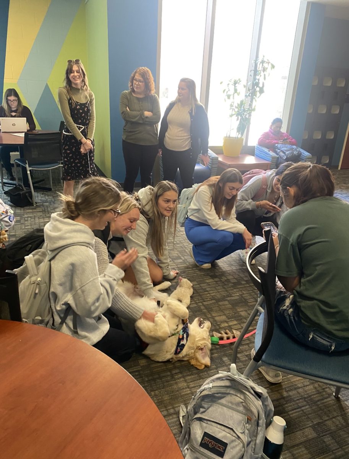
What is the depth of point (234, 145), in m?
4.91
